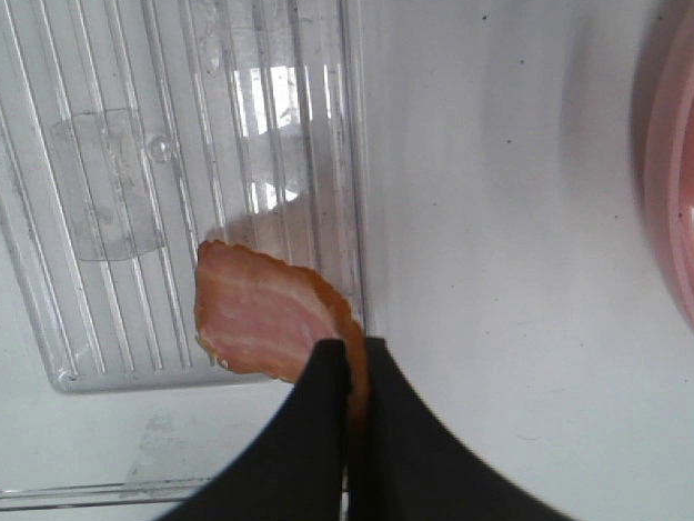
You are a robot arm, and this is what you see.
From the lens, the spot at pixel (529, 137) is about 18.1 cm away.
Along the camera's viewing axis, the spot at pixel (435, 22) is 16.8 cm out.
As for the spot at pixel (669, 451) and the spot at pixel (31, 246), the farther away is the spot at pixel (669, 451).
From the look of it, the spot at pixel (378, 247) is 19.6 cm from the camera.
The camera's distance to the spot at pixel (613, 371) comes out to 21.6 cm.
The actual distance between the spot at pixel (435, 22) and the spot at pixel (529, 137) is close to 4.8 cm.
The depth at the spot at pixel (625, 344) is 21.1 cm.
